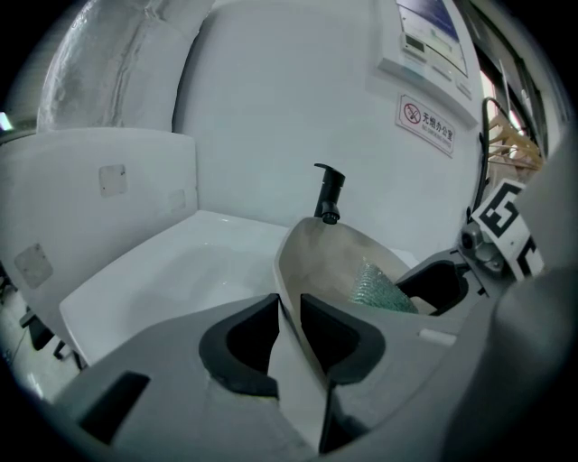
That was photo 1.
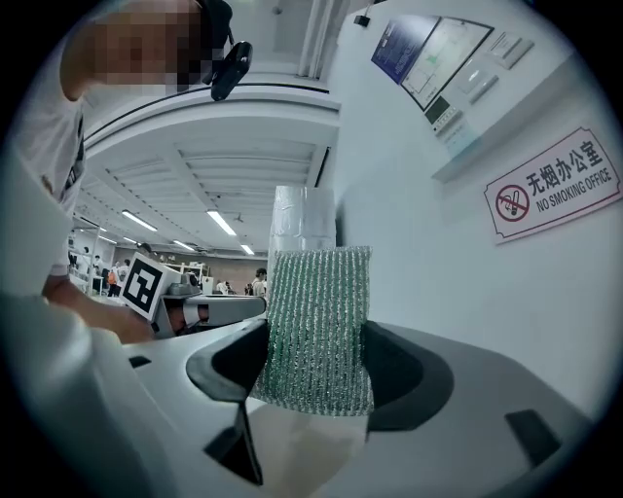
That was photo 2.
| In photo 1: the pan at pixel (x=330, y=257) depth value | 244 mm |
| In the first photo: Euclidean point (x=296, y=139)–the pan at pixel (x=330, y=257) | 303 mm |
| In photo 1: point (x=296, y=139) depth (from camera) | 320 mm |
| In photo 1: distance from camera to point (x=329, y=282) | 230 mm |
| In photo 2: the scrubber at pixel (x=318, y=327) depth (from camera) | 85 mm |
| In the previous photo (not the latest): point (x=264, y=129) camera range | 316 mm |
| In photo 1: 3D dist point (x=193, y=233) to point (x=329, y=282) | 331 mm |
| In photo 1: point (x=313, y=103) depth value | 278 mm |
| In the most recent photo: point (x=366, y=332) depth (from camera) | 77 mm |
